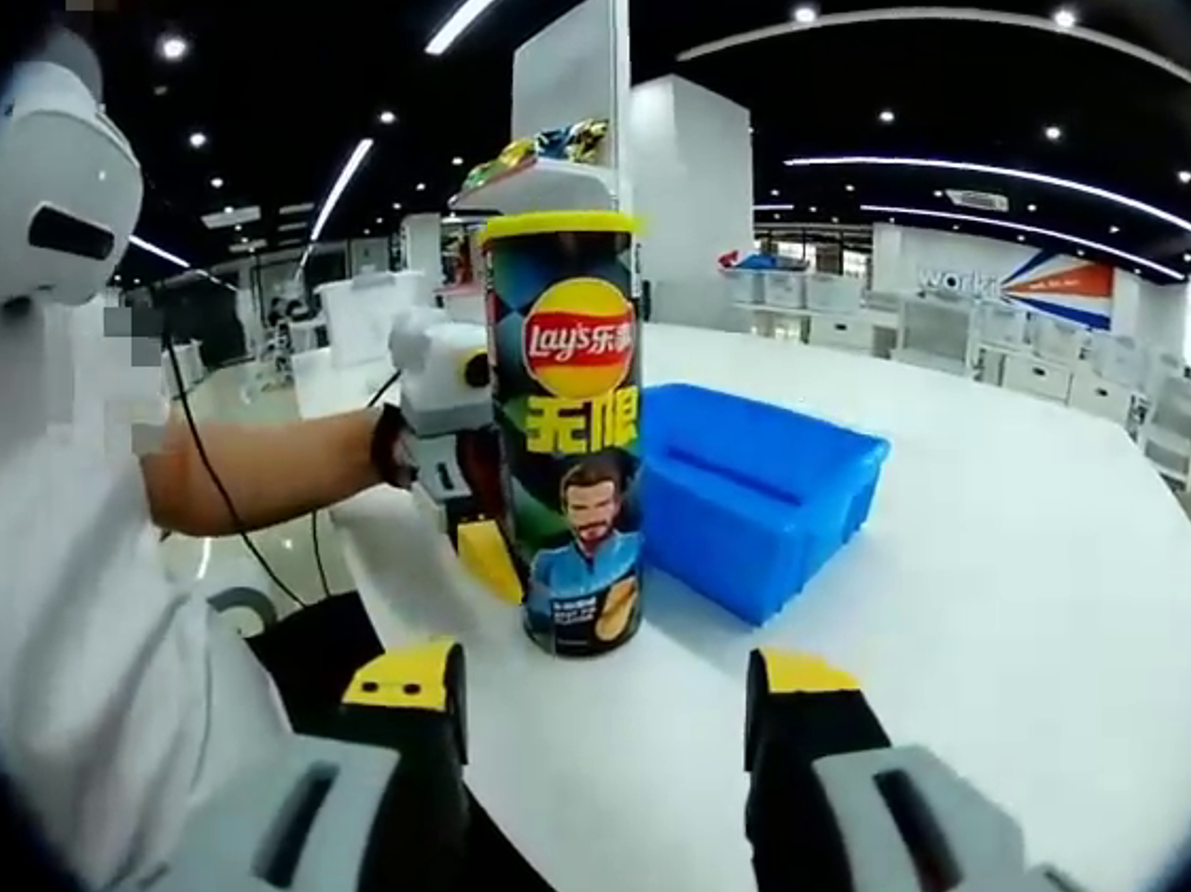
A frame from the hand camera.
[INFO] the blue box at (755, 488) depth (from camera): 0.375m.
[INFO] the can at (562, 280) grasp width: 0.056m.
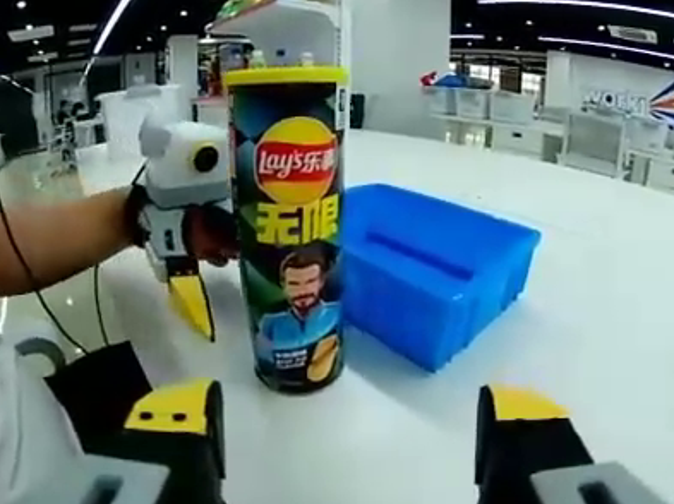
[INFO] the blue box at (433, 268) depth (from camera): 0.397m.
